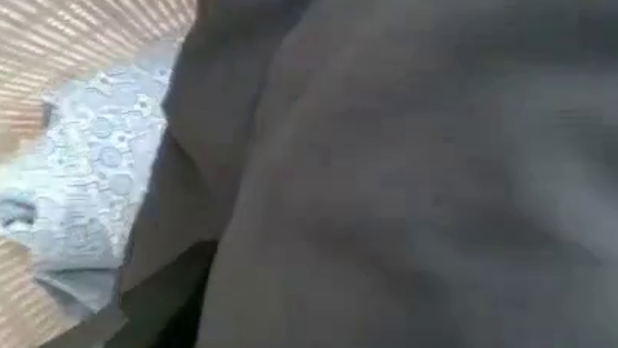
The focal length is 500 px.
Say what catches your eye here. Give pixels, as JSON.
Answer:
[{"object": "dark garment", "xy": [460, 174]}]

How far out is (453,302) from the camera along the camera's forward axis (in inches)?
2.26

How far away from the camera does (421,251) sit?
60 mm

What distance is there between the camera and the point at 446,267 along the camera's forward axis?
0.193 ft

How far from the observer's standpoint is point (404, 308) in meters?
0.060

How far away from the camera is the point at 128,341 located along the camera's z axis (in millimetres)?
60

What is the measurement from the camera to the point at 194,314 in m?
0.078

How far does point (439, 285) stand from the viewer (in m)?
0.059

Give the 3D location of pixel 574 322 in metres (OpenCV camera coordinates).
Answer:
(0.027, 0.015, 0.052)

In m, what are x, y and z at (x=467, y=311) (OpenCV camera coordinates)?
(0.017, 0.015, 0.057)

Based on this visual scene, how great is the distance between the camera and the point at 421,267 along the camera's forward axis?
0.060 meters
